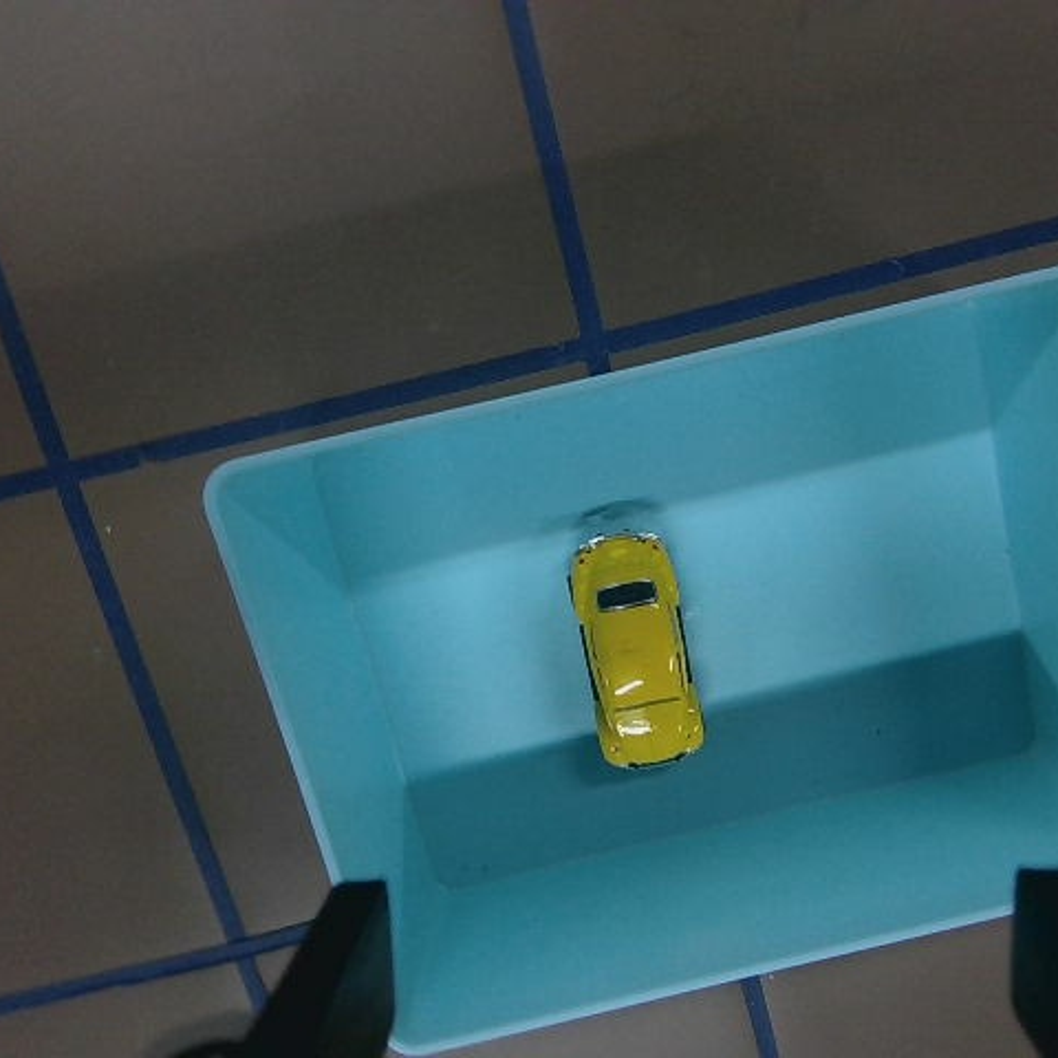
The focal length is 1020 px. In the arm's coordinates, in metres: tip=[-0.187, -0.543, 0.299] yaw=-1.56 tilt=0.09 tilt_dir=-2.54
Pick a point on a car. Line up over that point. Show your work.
Car: at (622, 583)
Where the gripper would land: (615, 554)
Error right in the picture: about 0.003 m
Error up in the picture: about -0.011 m
Picture right, in the arm's axes = (cos(yaw), sin(yaw)) = (cos(-1.56), sin(-1.56)) = (0.011, -1.000)
Picture up, in the arm's axes = (-sin(yaw), cos(yaw)) = (1.000, 0.011)
Move = error right * picture right + error up * picture up = 0.003 * (0.011, -1.000) + (-0.011) * (1.000, 0.011) = (-0.011, -0.003) m
Target = tip + move = (-0.187, -0.543) + (-0.011, -0.003) = (-0.198, -0.546) m
Distance to move = sqrt((-0.011)^2 + (-0.003)^2) = 0.011 m
Lined up to begin with (within 0.02 m)? 0.011 < 0.02, so yes
